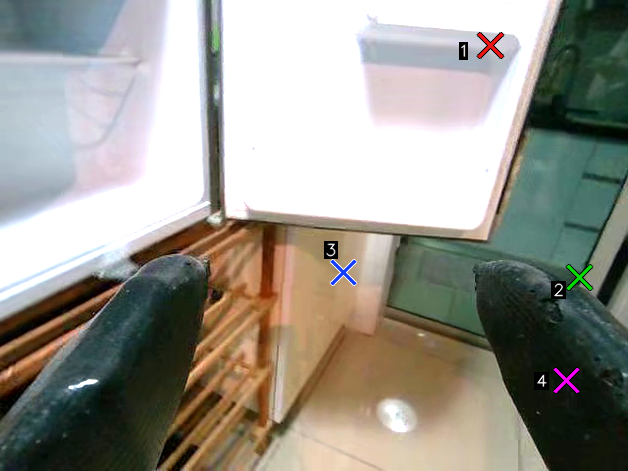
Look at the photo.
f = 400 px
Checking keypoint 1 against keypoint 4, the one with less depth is keypoint 4.
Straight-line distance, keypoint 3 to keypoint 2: 718 millimetres.
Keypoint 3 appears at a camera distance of 1047 millimetres.
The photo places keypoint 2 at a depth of 1159 millimetres.
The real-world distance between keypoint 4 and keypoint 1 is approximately 471 millimetres.
